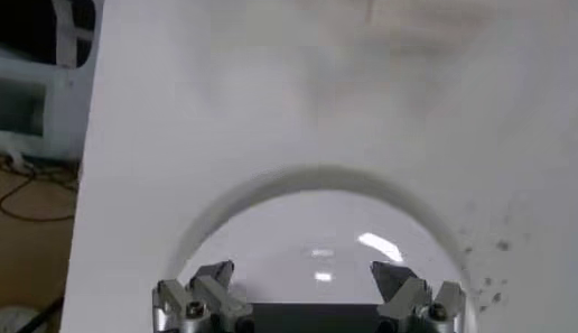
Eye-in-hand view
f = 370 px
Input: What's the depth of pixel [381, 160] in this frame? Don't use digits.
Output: thirty-nine centimetres
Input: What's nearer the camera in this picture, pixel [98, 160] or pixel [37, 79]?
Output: pixel [98, 160]
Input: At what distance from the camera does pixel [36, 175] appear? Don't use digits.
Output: ninety-seven centimetres
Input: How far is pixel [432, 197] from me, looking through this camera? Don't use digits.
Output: thirty-nine centimetres
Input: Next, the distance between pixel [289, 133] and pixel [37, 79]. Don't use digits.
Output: seventy-three centimetres
